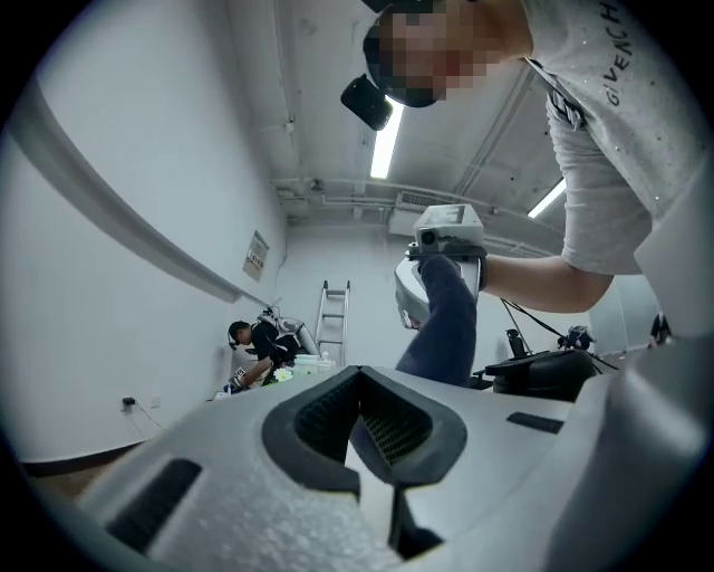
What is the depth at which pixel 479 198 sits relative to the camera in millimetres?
2738

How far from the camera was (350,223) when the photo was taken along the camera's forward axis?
3144 millimetres

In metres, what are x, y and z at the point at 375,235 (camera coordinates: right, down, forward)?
(0.337, -0.955, 3.084)

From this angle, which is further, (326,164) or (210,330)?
(326,164)

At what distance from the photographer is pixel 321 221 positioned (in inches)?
121.45

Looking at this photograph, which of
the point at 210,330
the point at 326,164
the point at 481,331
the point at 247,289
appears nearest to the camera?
the point at 210,330

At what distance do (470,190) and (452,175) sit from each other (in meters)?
0.65

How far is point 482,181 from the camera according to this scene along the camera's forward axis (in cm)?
237.0

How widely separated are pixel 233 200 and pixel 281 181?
967 millimetres

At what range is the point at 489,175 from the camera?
2.23 metres

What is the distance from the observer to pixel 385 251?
297.2 centimetres

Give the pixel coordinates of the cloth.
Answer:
(441,325)

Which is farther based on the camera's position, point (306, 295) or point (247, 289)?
point (306, 295)

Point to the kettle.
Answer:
[546, 375]

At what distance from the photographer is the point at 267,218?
7.190 feet

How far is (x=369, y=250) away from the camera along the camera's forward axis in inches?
116.54

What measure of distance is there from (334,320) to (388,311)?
2.807 feet

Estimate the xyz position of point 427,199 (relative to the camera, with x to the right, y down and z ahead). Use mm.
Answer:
(1087, -1338, 2330)

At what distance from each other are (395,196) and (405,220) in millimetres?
546
